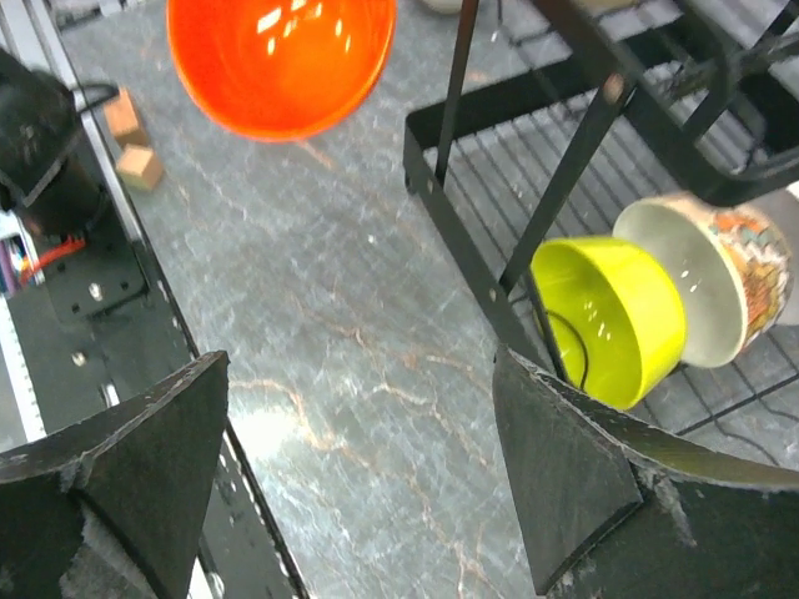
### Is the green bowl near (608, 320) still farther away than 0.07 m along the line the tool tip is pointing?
yes

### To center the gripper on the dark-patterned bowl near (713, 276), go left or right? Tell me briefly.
The dark-patterned bowl near (713, 276)? right.

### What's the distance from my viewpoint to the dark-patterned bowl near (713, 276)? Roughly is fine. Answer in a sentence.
The depth is 0.30 m.

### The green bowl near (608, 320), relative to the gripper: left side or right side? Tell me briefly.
Right, no doubt.

